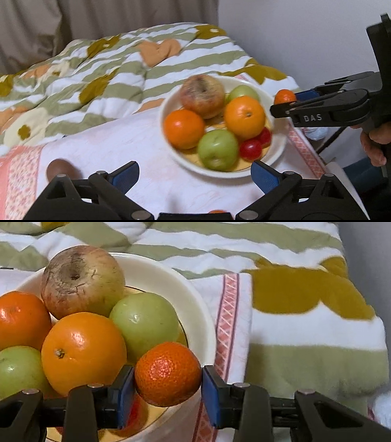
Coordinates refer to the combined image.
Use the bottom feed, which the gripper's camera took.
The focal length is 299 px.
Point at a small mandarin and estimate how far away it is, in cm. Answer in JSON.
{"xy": [168, 373], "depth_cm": 12.7}
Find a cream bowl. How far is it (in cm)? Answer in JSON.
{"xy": [198, 300], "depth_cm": 24.4}
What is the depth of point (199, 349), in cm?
22.2
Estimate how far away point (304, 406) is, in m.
0.080
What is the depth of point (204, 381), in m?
0.131
